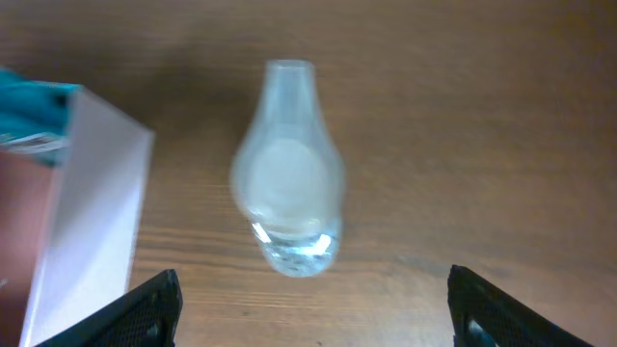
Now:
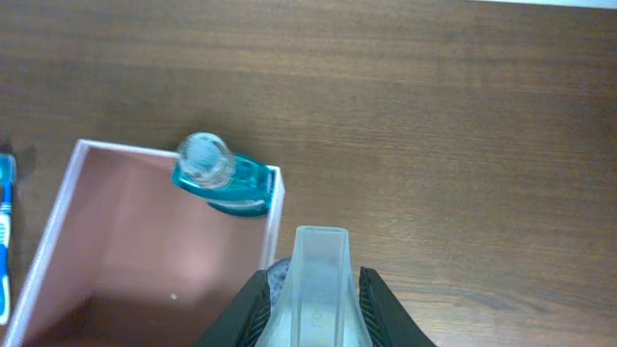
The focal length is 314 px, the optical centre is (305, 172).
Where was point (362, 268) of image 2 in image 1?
on the gripper
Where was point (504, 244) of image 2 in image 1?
[453, 189]
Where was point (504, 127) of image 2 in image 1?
[458, 32]
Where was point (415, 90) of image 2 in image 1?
out of view
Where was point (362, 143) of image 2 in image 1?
[261, 63]
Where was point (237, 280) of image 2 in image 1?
hidden
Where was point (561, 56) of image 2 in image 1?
out of view
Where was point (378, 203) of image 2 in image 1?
hidden
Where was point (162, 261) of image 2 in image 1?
out of view
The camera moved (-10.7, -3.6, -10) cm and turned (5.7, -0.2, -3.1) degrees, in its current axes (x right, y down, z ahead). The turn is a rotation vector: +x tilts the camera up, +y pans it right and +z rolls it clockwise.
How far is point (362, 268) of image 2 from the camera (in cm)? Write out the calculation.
In image 1: it moves with the camera, so can't triangulate
Depth by eye ≈ 9.5 cm
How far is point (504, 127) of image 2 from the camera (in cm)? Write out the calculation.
In image 1: (458, 32)
Lens distortion: small
Without the rotation = (458, 32) rotated by (-5.7, 0.2, 3.1) degrees = (460, 76)
Parallax in y = 76 - 127 = -51 px
Pixels from centre = 76 - 172 = -96 px
Depth = (focal length · move down - pixels from centre · move ahead) / parallax = (314 · (-3.6) - (-96) · (-10)) / (-51) = (-1130.4 - 960) / (-51) = -2090.4 / (-51) = 41.0 cm
